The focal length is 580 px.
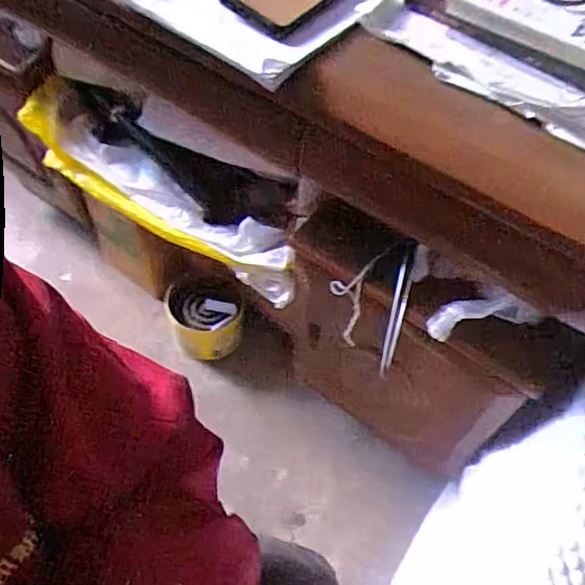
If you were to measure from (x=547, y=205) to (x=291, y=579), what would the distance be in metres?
0.344

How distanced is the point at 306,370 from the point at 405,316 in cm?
41.4

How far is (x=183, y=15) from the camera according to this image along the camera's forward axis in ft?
1.680

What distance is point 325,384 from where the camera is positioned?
99.5 centimetres

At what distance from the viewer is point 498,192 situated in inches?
16.60

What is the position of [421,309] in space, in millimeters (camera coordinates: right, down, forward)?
(134, 18, 608)

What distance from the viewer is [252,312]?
1.026m

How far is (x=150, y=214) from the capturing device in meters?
0.810

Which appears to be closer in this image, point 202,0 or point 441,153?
point 441,153

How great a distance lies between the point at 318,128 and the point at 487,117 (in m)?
0.136

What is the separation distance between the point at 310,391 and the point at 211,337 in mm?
205

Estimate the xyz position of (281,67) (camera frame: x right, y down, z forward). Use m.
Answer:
(-0.009, -0.179, 0.461)

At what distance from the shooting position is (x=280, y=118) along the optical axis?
0.513 metres

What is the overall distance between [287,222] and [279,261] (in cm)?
11.9

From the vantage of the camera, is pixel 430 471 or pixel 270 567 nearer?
pixel 270 567

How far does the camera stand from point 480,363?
60.4 cm

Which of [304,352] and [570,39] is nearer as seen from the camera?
[570,39]

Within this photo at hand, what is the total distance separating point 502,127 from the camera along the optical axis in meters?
0.447

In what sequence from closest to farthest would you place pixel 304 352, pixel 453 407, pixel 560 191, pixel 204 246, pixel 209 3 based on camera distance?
pixel 560 191
pixel 209 3
pixel 204 246
pixel 453 407
pixel 304 352

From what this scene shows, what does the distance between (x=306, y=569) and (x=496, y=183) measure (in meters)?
0.330

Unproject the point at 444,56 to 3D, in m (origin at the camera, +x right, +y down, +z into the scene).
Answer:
(0.124, -0.192, 0.473)

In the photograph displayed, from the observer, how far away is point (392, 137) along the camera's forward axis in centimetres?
44.4

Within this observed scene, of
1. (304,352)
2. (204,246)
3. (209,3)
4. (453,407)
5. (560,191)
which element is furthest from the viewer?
(304,352)
